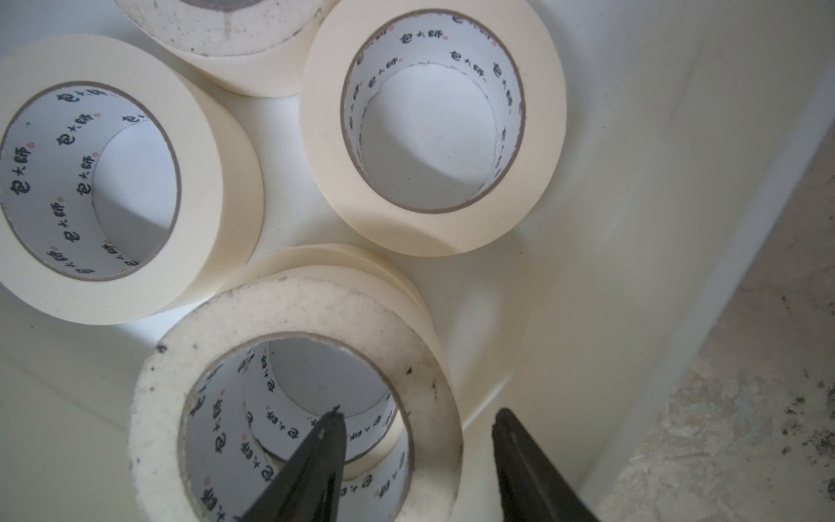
**fingertips—the tape roll @ (94, 98) distance (metres)? Number only.**
0.195

